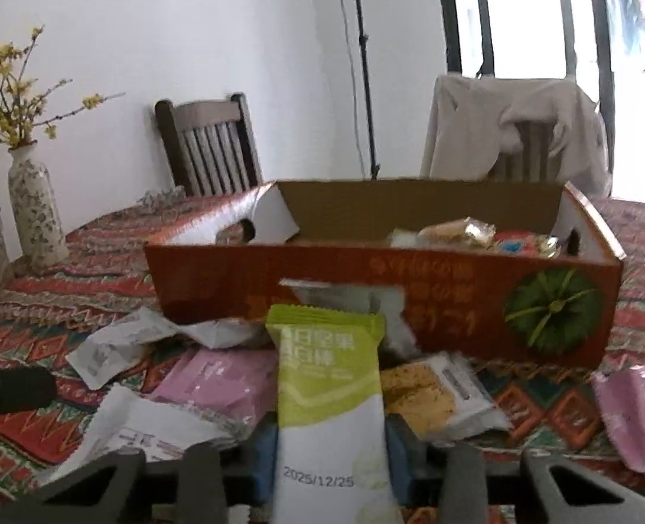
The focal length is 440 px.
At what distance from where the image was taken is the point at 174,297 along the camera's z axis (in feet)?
1.067

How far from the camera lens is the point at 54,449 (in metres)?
0.206

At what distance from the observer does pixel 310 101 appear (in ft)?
6.119

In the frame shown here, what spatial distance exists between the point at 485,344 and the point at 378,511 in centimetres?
17.3

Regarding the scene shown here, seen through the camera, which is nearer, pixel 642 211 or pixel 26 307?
pixel 26 307

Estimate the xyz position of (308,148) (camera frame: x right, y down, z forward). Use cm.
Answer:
(-6.1, -49.6, 187.7)

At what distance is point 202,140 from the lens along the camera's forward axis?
110.2 centimetres

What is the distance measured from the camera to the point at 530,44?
1.744 metres

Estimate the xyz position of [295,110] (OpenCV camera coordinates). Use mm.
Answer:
(-112, -627, 1740)

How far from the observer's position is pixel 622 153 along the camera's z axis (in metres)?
2.810

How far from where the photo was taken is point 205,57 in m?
1.145

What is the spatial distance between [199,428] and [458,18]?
2.119 meters

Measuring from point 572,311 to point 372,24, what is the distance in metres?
1.940

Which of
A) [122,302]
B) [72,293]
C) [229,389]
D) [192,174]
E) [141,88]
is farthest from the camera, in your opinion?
[192,174]

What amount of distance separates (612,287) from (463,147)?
106.3 centimetres

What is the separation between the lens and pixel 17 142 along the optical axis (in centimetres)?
51.9

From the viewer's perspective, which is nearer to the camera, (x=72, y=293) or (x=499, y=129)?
(x=72, y=293)

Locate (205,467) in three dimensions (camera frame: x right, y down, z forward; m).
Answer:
(-0.024, 0.041, 0.079)

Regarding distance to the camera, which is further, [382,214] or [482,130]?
[482,130]

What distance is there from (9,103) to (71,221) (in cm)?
27.5

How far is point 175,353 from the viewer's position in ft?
0.985

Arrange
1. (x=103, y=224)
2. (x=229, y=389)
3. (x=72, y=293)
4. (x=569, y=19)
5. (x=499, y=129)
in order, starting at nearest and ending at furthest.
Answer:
(x=229, y=389) < (x=72, y=293) < (x=103, y=224) < (x=499, y=129) < (x=569, y=19)

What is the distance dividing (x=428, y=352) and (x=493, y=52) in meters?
1.949
